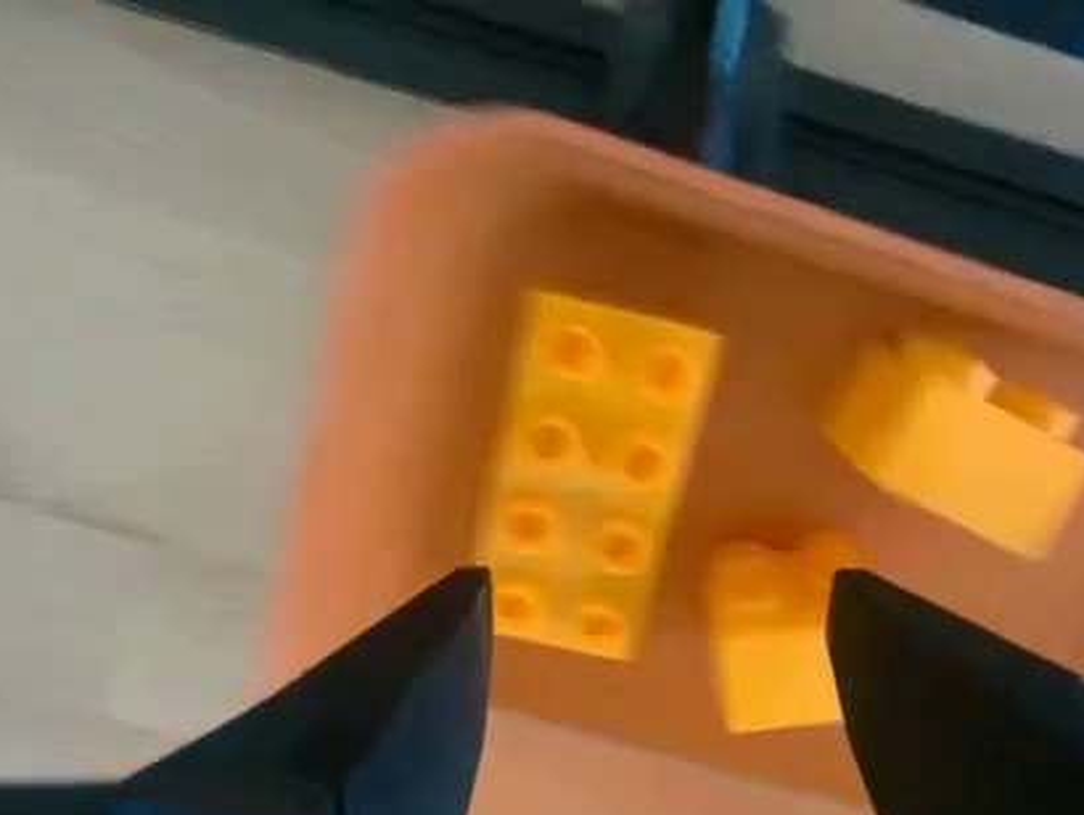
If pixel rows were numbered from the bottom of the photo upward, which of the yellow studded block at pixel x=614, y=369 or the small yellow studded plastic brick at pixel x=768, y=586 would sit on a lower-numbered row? the small yellow studded plastic brick
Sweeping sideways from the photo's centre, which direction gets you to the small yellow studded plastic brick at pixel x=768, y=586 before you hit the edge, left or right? right
